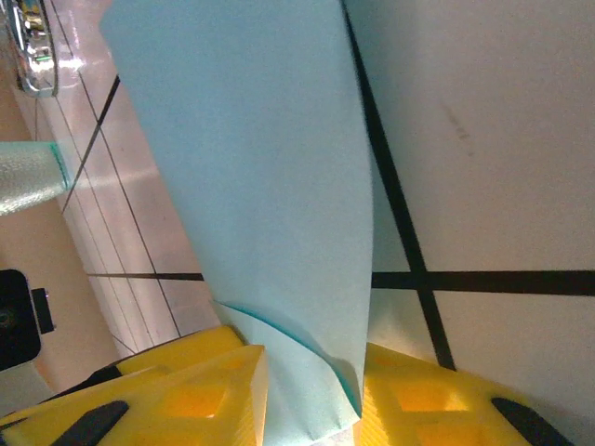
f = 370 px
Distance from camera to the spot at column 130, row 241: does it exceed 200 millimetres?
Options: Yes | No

Yes

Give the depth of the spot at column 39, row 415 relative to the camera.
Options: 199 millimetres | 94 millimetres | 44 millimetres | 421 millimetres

94 millimetres

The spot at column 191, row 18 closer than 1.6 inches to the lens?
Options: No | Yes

No

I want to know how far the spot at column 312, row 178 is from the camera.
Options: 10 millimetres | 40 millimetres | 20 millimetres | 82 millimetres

82 millimetres

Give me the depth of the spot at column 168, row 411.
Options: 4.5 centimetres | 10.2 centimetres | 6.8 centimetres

6.8 centimetres

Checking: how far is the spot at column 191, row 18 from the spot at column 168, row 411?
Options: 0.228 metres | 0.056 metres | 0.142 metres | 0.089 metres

0.089 metres

